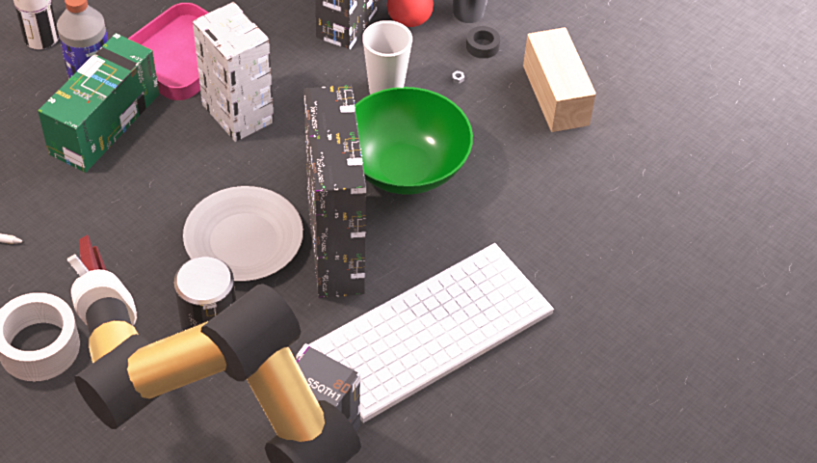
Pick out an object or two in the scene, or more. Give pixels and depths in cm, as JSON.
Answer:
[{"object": "box", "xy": [234, 70], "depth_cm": 197.6}]

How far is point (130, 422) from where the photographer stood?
1.798 metres

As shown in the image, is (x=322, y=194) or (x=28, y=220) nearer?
(x=322, y=194)

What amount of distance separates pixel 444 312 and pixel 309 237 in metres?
0.225

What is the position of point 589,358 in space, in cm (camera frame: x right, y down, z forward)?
(23.5, 16.4, 187.8)

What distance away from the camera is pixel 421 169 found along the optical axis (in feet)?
6.757

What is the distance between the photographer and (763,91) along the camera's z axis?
7.155 feet

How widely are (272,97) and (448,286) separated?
1.282 ft

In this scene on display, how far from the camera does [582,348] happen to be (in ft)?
6.190

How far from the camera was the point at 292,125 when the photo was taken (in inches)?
82.96

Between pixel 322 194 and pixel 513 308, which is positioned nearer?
pixel 322 194

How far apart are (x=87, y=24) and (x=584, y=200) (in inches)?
29.31

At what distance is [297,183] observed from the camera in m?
2.041

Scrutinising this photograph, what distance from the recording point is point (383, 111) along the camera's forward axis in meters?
2.081

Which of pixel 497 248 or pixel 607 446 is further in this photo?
pixel 497 248

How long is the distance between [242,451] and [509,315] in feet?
1.280

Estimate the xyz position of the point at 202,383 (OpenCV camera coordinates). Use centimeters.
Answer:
(-26.1, 19.3, 183.6)

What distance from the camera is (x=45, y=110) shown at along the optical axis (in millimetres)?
1985
